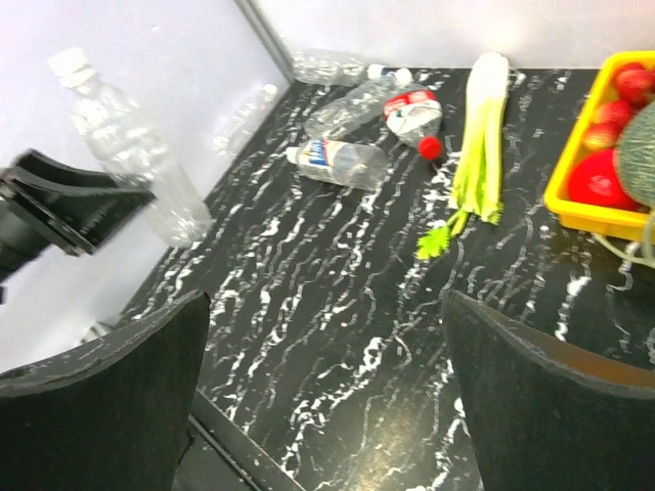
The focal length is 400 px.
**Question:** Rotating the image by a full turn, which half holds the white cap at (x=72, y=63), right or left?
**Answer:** left

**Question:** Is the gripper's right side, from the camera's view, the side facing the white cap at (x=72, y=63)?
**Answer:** no

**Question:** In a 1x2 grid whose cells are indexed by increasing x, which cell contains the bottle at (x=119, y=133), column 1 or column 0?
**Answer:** column 0

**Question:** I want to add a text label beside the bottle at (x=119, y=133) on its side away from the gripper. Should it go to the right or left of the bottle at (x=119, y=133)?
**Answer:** left

